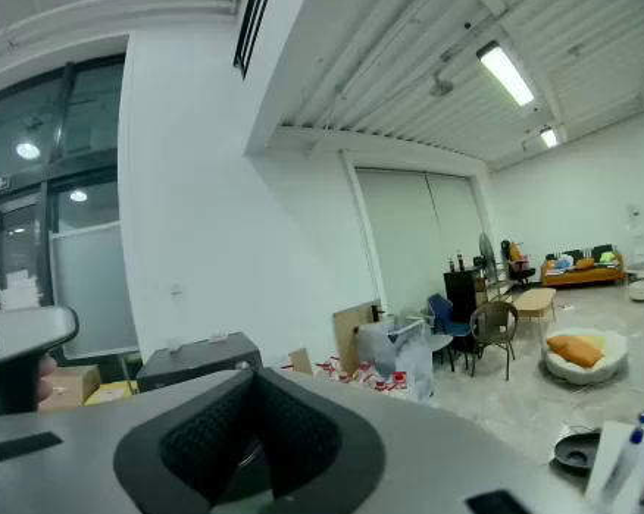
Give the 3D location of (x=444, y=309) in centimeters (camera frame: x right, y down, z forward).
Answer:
(153.7, 62.5, 271.5)

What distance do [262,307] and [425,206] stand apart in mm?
2987

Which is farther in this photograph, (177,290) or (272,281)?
(272,281)

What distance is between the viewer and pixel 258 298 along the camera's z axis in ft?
5.905

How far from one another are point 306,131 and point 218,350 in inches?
87.64

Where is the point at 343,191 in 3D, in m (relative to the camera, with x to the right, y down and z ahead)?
(0.251, -0.719, 2.476)

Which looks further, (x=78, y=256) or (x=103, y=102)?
(x=103, y=102)

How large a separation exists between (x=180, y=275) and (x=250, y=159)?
126.3cm

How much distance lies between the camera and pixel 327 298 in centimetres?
214.5

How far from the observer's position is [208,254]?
163.5 centimetres

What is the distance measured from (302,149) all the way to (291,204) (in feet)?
2.257

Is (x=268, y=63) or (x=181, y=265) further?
(x=181, y=265)

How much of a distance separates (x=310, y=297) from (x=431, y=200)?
2783mm

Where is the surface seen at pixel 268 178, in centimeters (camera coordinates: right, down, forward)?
(-48.6, -75.6, 201.4)

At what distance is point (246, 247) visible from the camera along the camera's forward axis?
1.811 m

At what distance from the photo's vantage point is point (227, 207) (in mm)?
1767

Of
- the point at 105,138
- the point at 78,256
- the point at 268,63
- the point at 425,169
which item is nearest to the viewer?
the point at 268,63

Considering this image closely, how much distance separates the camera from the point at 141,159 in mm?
1412

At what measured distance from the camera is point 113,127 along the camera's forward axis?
1571 mm

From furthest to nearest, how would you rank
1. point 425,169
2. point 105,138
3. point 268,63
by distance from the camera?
point 425,169 → point 105,138 → point 268,63

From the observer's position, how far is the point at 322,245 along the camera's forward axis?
2.210 meters

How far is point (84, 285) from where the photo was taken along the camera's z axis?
1.270 metres

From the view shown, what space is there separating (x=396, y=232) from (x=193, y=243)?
2476 mm
